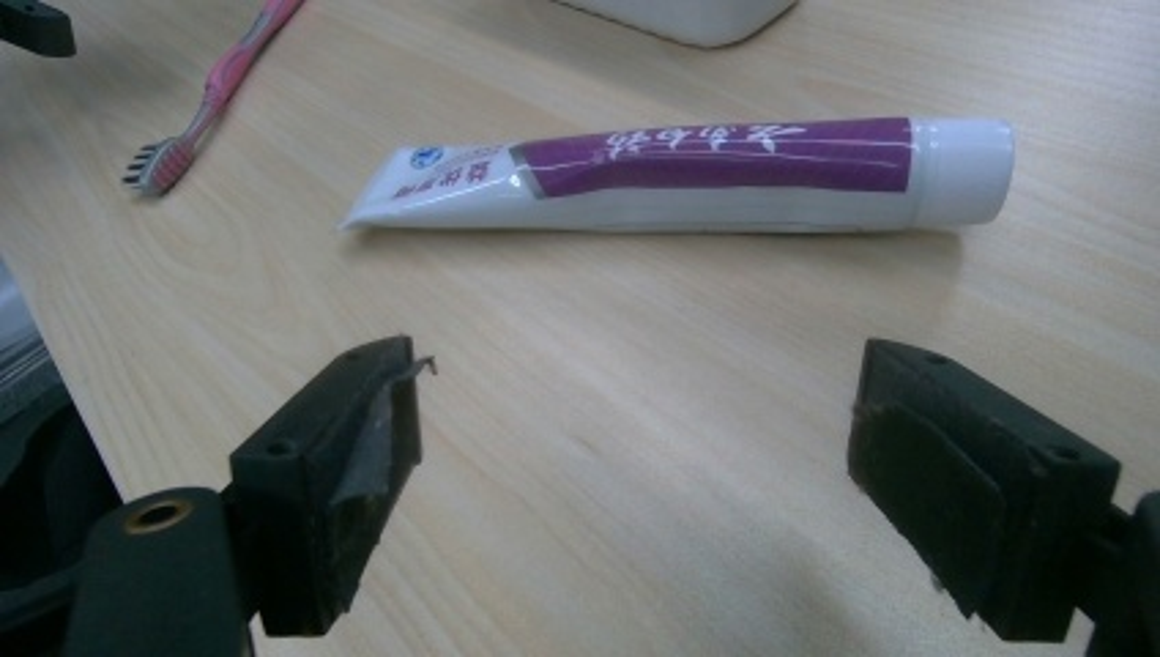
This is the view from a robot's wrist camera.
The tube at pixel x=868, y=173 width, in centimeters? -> 3.0 centimeters
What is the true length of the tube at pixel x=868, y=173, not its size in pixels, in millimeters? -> 197 millimeters
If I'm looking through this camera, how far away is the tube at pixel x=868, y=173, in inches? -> 6.0 inches
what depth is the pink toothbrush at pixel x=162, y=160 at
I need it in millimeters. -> 252 millimeters
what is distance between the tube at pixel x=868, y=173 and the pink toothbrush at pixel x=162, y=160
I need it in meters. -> 0.273 meters
